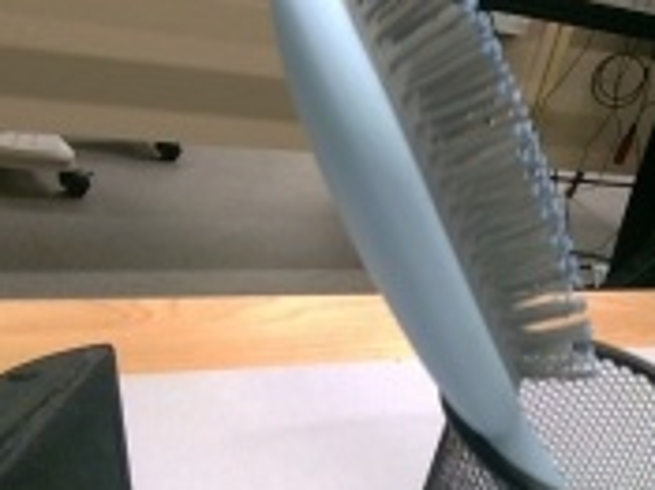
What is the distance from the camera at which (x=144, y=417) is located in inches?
13.19

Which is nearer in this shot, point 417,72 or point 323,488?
point 417,72

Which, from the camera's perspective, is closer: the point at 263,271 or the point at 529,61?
the point at 529,61

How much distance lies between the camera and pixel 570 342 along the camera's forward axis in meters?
0.171

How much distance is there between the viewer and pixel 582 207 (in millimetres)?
2233

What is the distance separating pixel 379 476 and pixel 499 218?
0.194 m

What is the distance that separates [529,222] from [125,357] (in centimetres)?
28.1

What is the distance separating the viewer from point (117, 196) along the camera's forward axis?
6.302 feet

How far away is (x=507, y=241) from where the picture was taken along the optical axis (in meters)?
0.161

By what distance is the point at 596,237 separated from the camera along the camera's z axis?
2080 millimetres

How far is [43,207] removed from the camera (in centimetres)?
180.4

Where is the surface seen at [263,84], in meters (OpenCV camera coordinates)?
(-0.102, -0.270, 1.435)

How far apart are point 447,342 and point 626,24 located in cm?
119.9

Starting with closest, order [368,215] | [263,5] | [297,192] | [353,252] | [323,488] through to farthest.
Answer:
[368,215] → [323,488] → [263,5] → [353,252] → [297,192]

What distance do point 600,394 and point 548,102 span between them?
1.448m

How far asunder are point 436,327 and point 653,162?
1.375 metres

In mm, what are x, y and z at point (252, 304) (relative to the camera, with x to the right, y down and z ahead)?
(-41, 35, 468)

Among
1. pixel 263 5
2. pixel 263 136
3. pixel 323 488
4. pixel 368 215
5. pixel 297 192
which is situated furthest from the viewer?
pixel 297 192

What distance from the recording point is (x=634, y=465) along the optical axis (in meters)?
0.253

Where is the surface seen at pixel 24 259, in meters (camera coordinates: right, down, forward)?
(-0.565, 0.033, 1.611)

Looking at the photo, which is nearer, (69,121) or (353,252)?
(69,121)

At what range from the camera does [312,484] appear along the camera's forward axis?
315mm

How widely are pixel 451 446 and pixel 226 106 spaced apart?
1267 millimetres
